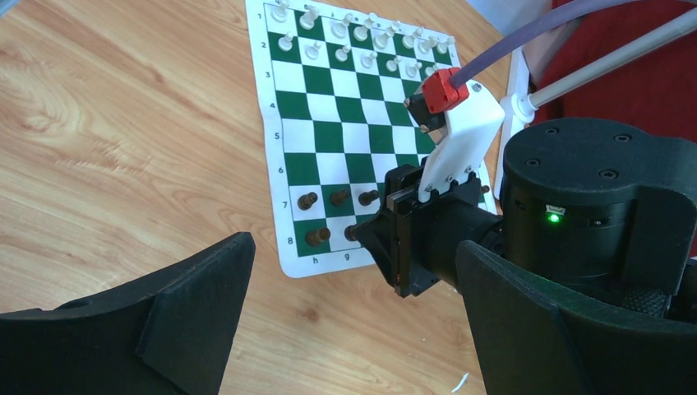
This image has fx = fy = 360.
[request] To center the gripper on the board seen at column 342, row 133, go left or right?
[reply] left
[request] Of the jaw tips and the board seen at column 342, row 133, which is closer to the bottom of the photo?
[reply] The jaw tips
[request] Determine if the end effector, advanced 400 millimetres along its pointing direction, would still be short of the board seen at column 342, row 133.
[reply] No
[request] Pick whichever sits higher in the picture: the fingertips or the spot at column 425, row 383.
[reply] The fingertips
